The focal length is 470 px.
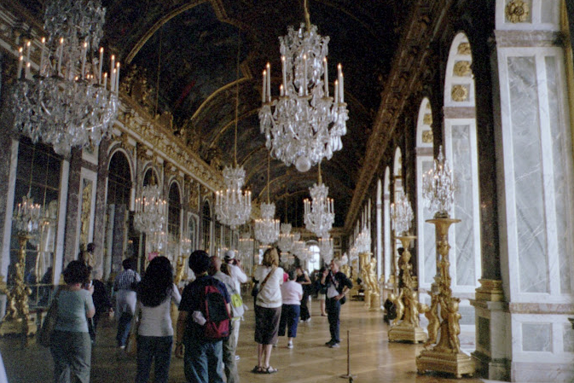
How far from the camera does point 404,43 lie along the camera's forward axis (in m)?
9.57

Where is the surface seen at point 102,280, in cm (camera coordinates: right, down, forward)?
(-453, 218, 1148)

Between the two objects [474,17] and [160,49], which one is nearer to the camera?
[474,17]

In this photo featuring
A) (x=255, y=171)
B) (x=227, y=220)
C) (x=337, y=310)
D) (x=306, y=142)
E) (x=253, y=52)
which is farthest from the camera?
(x=255, y=171)

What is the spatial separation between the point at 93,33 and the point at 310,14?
28.2ft

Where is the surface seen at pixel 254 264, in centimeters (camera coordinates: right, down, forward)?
(-241, 538, 3470)

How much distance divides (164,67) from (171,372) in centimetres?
1106

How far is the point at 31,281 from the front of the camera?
28.3 ft

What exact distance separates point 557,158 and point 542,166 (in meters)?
0.20

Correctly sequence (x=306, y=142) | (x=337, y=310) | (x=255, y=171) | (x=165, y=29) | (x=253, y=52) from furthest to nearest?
(x=255, y=171)
(x=253, y=52)
(x=165, y=29)
(x=337, y=310)
(x=306, y=142)

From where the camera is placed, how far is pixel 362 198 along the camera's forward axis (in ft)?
88.5

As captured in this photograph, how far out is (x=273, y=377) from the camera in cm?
531

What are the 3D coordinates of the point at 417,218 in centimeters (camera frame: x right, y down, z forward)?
(277, 58, 992)

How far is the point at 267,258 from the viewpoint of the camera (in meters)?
5.71

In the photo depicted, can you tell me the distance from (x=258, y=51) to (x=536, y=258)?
1244 centimetres

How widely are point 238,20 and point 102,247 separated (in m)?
7.64

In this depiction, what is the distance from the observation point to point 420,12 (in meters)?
8.31

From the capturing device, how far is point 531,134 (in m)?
5.55

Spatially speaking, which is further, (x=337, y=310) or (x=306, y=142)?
(x=337, y=310)

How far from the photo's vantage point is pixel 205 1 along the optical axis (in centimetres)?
1277

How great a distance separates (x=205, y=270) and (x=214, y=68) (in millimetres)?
13771

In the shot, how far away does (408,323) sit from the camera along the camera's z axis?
8.17m

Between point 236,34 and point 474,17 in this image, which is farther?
point 236,34
